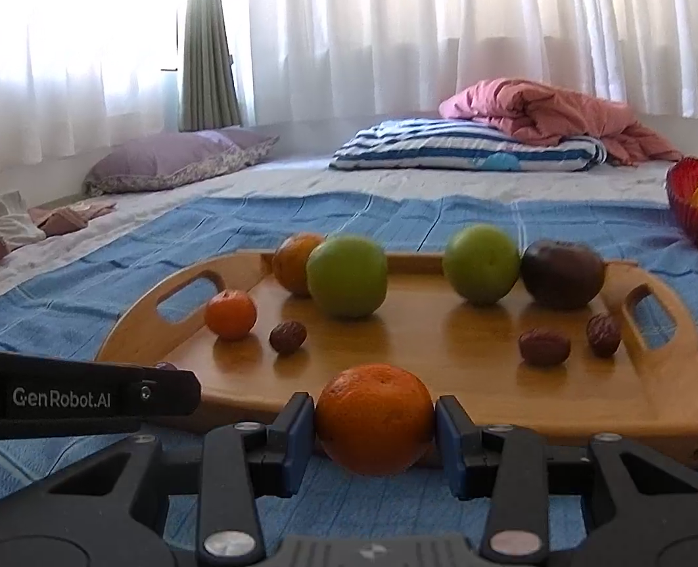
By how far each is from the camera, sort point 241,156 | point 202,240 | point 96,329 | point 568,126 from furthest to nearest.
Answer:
point 241,156
point 568,126
point 202,240
point 96,329

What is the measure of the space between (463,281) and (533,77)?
1.482m

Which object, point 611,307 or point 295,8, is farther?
point 295,8

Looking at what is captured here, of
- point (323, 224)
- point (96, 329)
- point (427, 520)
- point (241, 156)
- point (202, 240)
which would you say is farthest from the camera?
point (241, 156)

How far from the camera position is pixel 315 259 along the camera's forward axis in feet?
1.110

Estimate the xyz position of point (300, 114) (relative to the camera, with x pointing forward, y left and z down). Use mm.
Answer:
(1800, 189, -645)

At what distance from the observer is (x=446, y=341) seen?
30.6 cm

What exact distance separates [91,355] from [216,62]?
1.627 metres

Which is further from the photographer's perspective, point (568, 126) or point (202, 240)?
point (568, 126)

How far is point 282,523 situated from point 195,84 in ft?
5.809

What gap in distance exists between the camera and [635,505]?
0.059m

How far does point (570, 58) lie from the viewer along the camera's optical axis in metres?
1.470

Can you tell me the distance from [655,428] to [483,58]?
1655mm

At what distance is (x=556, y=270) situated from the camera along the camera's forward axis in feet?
1.057

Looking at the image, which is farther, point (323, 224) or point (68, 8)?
point (68, 8)

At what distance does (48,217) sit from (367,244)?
0.818 metres

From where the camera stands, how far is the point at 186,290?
42.7 cm

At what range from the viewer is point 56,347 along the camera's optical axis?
0.348m

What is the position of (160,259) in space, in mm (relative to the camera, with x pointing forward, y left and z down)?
(547, 221, -28)

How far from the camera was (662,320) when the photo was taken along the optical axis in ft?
0.959

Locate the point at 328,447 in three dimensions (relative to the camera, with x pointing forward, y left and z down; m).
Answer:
(0.139, 0.006, 0.048)

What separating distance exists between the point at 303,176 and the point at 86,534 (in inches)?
47.94

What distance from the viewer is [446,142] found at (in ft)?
3.849
